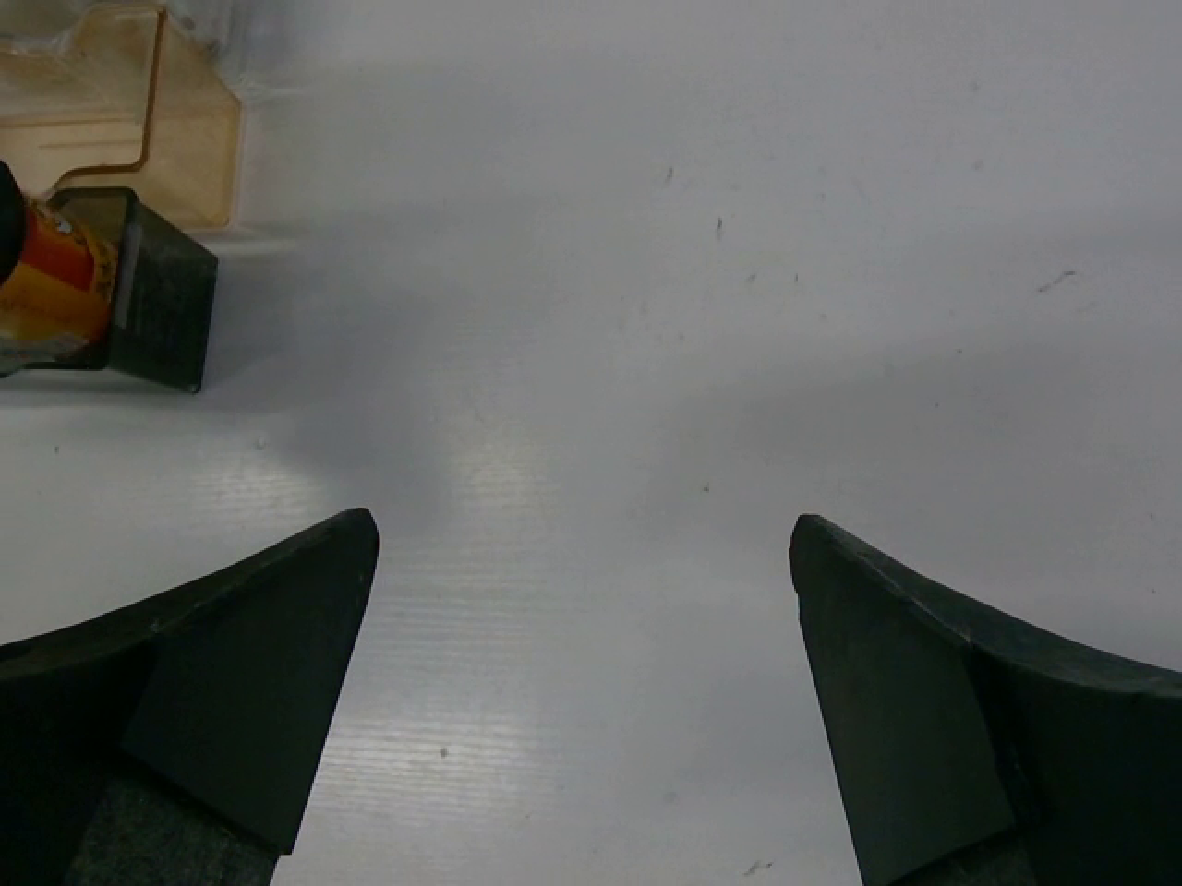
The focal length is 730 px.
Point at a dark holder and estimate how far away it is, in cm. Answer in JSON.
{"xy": [167, 275], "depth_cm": 32.5}
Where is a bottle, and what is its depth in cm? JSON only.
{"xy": [56, 266], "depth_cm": 27.3}
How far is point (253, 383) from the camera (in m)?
0.352
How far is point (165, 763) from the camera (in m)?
0.082
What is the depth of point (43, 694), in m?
0.064
